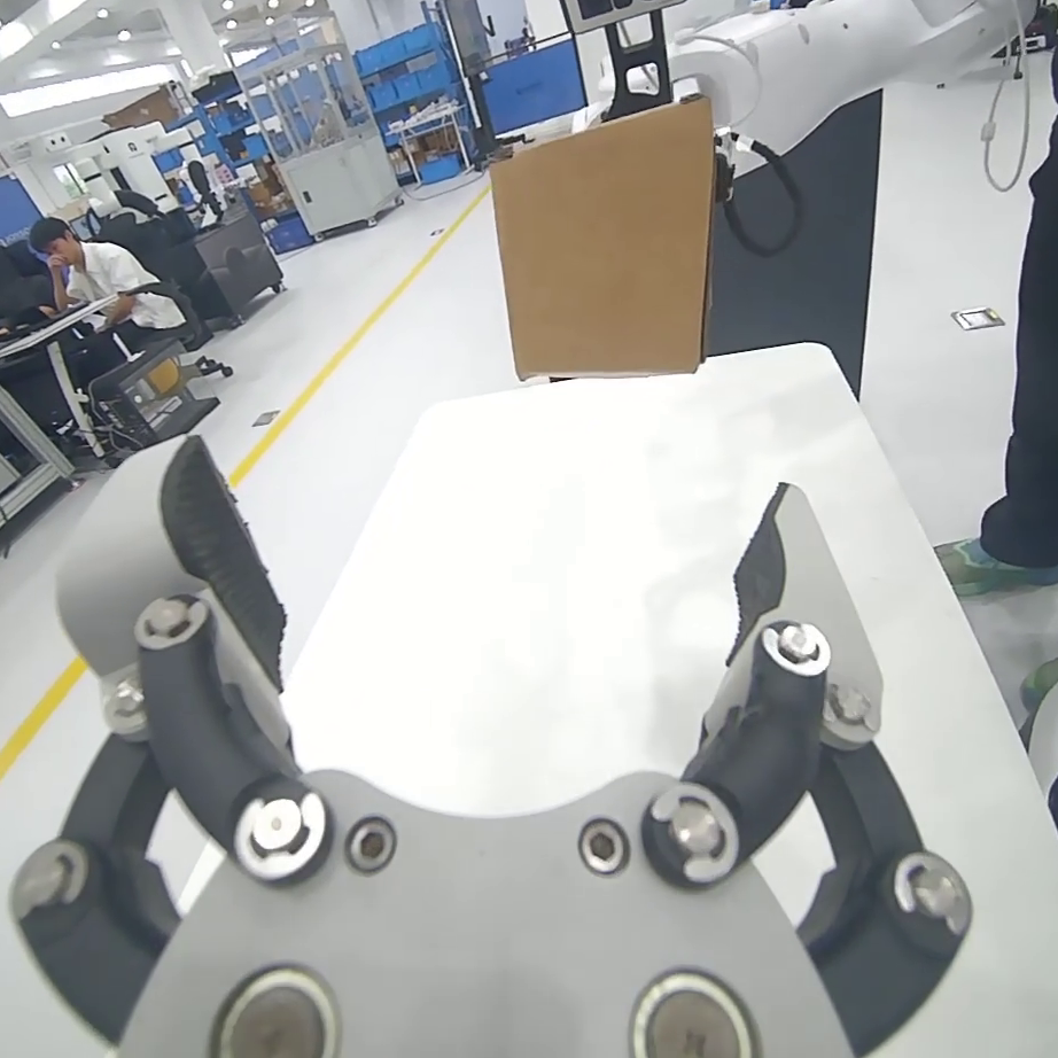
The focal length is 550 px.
A grasp on the brown carton at pixel (x=605, y=244) requires a jaw opening of about 8 centimeters.
From where the picture was taken, the brown carton at pixel (x=605, y=244) is about 20 centimeters away.
